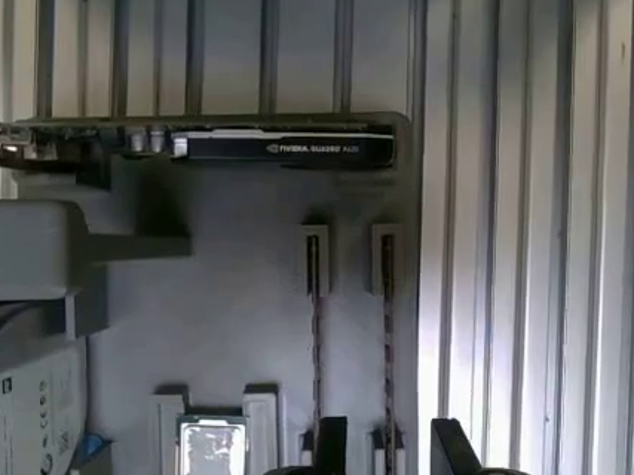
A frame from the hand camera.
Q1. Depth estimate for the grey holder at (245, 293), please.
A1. Approximately 305 mm.

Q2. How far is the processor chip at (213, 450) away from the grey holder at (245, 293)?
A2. Roughly 81 mm in a straight line.

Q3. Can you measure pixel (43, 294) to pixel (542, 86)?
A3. Straight line: 257 mm.

